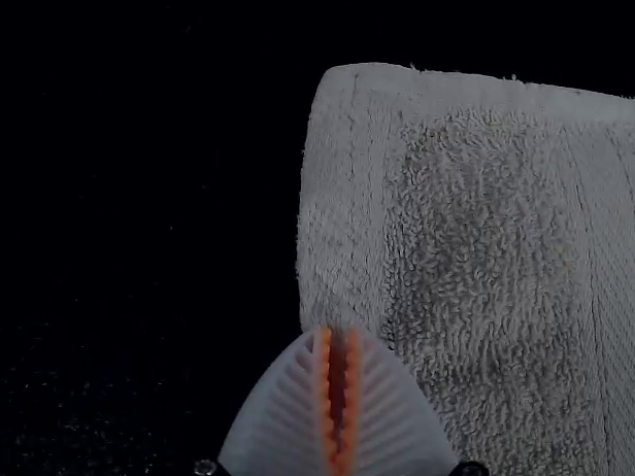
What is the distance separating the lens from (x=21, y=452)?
10.4 centimetres

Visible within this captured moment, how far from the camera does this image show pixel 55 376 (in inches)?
4.37

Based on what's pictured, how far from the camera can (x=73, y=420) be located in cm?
10.8

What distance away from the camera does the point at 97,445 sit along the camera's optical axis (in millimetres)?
107

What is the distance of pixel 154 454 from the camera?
0.11 m

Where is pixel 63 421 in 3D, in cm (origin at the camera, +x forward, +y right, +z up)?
(10.8, -5.7, -4.1)

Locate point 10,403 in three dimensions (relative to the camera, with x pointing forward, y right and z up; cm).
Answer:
(10.7, -7.2, -3.8)

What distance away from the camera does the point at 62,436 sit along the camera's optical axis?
4.20 inches

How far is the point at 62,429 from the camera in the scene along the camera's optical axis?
10.7cm

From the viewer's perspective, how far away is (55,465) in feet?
0.34

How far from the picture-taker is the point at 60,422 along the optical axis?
4.24 inches
